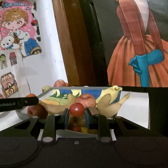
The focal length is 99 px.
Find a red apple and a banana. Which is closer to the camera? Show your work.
Red apple: at (87, 100), depth ≈ 28.9 cm
Banana: at (108, 107), depth ≈ 21.9 cm
Compare the depths: 21.9 < 28.9
Closer: banana
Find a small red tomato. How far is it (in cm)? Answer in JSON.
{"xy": [76, 109], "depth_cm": 13.9}
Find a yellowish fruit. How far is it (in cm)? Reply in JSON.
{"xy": [46, 88], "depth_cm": 51.6}
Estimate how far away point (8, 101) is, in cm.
12.8
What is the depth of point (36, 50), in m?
0.480
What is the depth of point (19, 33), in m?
0.381
